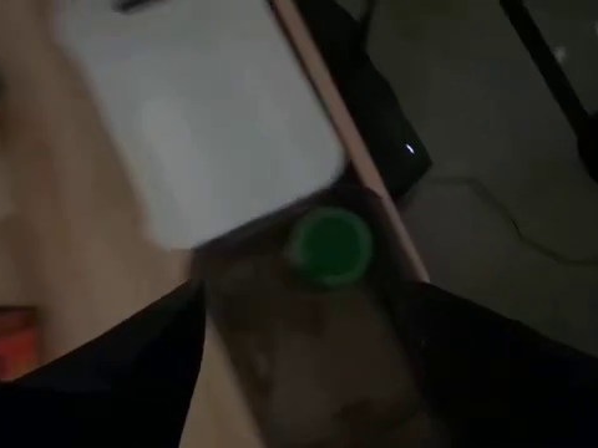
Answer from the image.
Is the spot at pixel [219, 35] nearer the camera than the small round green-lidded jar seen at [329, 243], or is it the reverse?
The small round green-lidded jar seen at [329, 243].
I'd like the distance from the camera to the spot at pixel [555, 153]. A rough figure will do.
1.37 meters.
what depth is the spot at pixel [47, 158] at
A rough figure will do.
0.33 meters.
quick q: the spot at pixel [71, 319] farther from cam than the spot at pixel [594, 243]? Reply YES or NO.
NO.
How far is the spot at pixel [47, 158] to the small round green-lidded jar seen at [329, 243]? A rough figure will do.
0.26 meters.
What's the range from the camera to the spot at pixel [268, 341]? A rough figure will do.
0.33 meters.
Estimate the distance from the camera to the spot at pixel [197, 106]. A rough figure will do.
0.34 meters.
